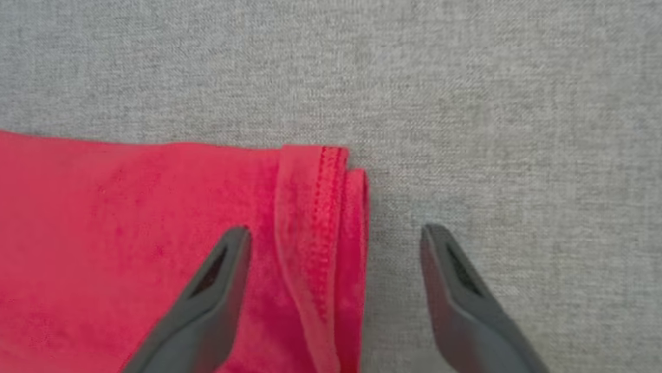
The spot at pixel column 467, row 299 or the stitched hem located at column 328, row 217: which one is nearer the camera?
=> spot at pixel column 467, row 299
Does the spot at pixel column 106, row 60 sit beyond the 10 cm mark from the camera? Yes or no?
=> yes
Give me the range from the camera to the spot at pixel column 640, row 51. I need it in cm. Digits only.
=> 11.9
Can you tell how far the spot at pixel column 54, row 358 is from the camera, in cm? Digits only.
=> 15.1
